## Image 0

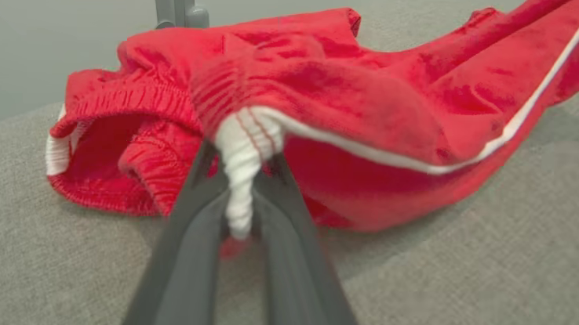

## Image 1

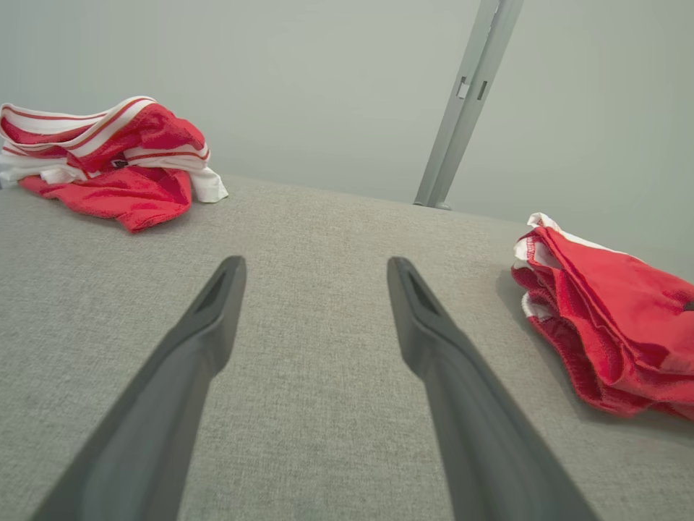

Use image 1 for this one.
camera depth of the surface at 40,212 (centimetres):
27.8
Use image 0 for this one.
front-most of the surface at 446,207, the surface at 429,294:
surface at 429,294
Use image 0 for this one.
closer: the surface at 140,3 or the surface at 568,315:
surface at 568,315
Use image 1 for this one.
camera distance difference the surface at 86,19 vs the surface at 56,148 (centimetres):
21.3
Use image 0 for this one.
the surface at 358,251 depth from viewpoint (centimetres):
18.7
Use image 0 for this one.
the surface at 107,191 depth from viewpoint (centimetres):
16.6
